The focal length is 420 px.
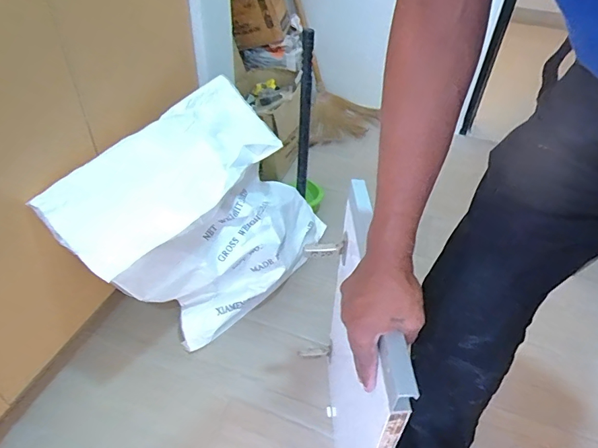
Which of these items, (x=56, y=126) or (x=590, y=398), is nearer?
(x=56, y=126)

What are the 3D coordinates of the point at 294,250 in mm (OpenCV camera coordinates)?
(-12, 71, 1128)

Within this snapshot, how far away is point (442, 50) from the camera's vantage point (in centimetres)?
35.8

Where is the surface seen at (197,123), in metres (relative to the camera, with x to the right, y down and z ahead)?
(-0.221, -0.219, 0.918)

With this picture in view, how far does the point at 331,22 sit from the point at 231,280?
1.195m

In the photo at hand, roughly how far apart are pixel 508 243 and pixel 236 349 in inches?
28.11

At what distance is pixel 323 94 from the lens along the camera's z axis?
175.4 cm

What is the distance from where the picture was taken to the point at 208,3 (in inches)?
38.23

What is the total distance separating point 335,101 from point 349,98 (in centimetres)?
5.8

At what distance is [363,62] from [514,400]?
4.462 ft

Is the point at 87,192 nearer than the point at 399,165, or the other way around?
the point at 399,165

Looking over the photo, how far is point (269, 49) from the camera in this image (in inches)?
63.74

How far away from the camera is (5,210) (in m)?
0.697

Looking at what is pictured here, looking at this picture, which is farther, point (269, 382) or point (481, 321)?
point (269, 382)

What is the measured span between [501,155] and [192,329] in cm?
76.2

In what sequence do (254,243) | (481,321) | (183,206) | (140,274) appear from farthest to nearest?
1. (254,243)
2. (140,274)
3. (183,206)
4. (481,321)

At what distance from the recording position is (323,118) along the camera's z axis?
1.759 metres

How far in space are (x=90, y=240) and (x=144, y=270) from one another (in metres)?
0.208

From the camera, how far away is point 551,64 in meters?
0.512

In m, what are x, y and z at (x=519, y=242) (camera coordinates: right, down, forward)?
(0.242, 0.020, 0.462)

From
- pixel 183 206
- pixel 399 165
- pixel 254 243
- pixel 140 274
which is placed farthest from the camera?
pixel 254 243

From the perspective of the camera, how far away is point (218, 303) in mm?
1007

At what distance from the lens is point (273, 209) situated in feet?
3.402
